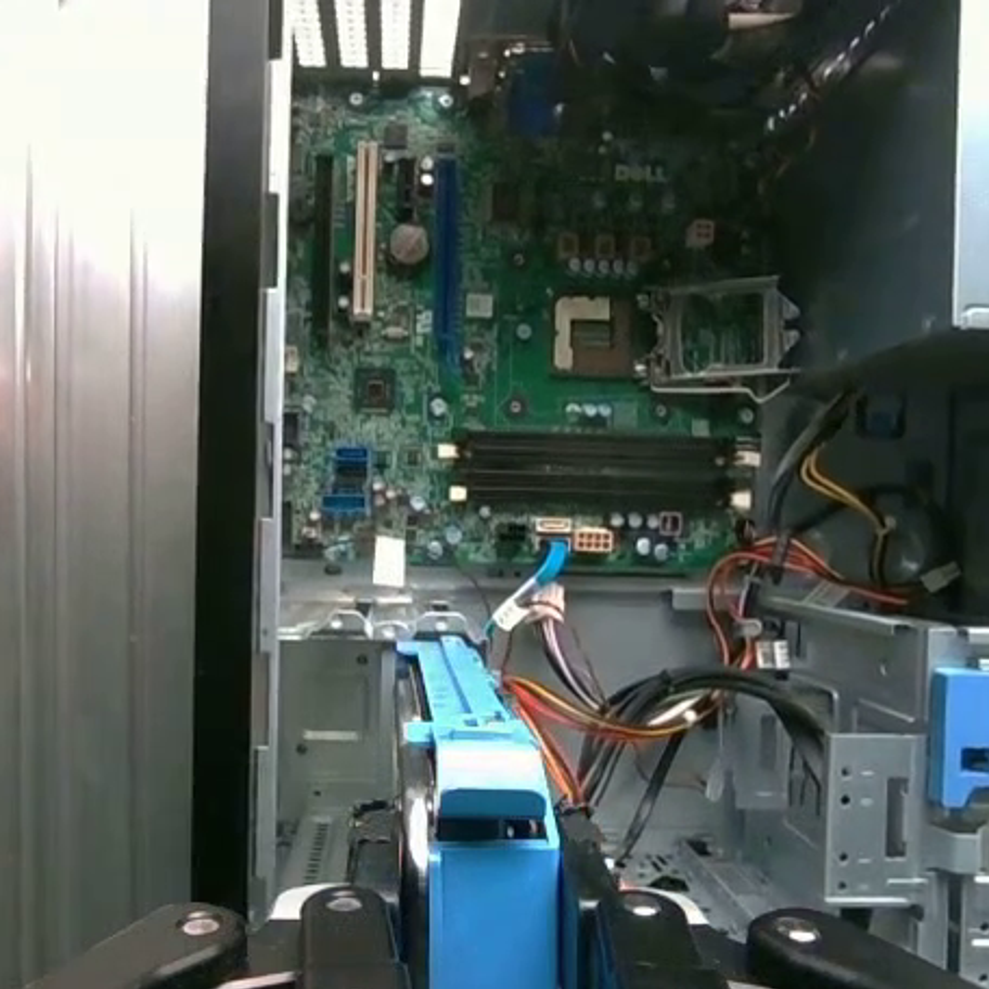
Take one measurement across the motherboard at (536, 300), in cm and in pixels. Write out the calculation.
Physical size ≈ 23.3 cm
Edges: (528, 563), (543, 104)
Size in the image = √((543 - 528)² + (563 - 104)²) = 459 px
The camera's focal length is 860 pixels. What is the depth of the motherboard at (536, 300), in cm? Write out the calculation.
Distance from the camera = focal length × physical size / size in the image = 860 × 23.3 / 459 = 43.7 cm
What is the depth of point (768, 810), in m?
0.399
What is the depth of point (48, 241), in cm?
45.0
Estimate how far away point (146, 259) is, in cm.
45.0
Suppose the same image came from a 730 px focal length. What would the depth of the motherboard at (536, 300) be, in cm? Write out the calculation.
Distance from the camera = focal length × physical size / size in the image = 730 × 23.3 / 459 = 37.1 cm
